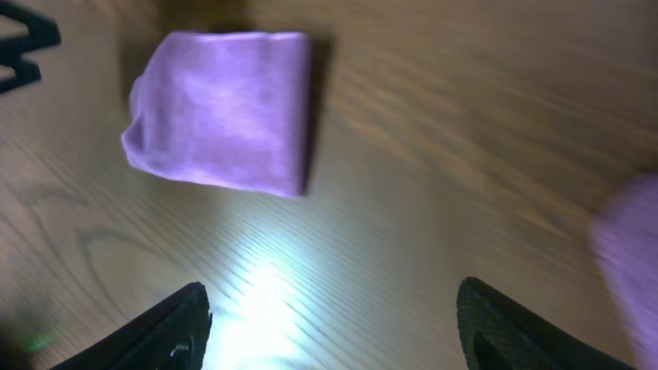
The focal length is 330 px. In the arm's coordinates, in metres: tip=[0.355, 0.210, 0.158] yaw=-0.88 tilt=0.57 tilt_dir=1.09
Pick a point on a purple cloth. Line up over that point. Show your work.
Purple cloth: at (216, 133)
Spot straight below the gripper: (380, 247)
Gap right in the image: about -0.126 m
Gap up in the image: about 0.090 m
Image right, in the arm's axes = (cos(yaw), sin(yaw)) = (cos(-0.88), sin(-0.88)) = (0.637, -0.771)
Image up, in the arm's axes = (-sin(yaw), cos(yaw)) = (0.771, 0.637)
Move = gap right * image right + gap up * image up = -0.126 * (0.637, -0.771) + 0.090 * (0.771, 0.637) = (-0.011, 0.154) m
New position = tip + move = (0.355, 0.210) + (-0.011, 0.154) = (0.344, 0.364) m
Distance to move = sqrt((-0.011)^2 + 0.154^2) = 0.154 m
Lined up to begin with (within 0.02 m)? 0.154 >= 0.02, so no
